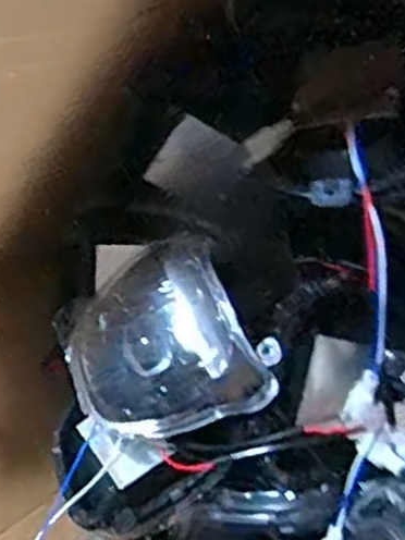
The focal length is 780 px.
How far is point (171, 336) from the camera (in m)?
0.51
